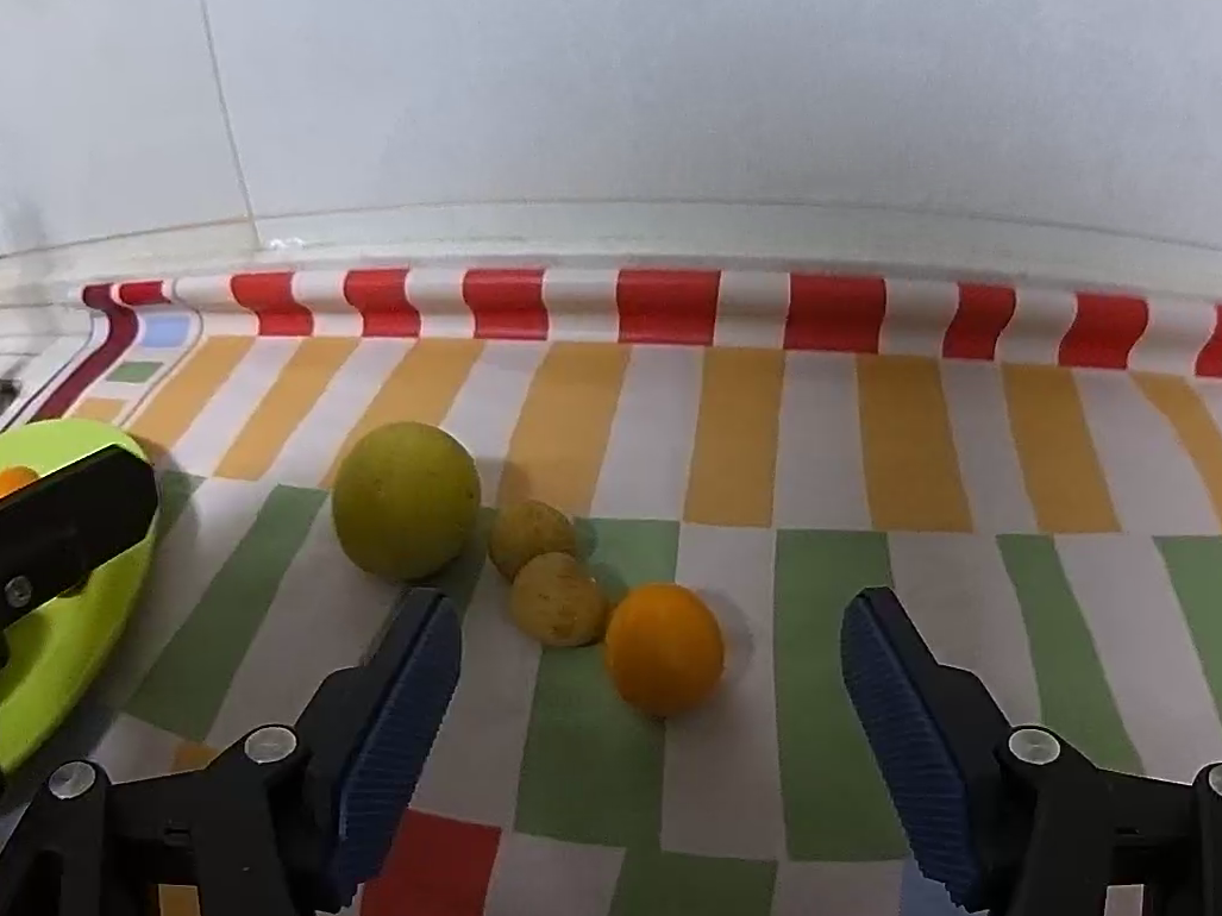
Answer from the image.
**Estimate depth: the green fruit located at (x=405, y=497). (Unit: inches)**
~8.3 in.

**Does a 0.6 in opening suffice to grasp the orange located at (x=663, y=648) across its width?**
No.

